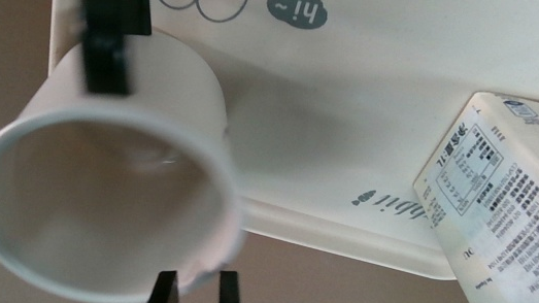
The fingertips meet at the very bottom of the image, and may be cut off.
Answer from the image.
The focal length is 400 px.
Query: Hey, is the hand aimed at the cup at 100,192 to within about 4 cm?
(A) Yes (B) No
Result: (B)
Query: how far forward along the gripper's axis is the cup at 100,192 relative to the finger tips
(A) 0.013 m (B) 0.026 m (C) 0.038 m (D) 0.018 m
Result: (C)
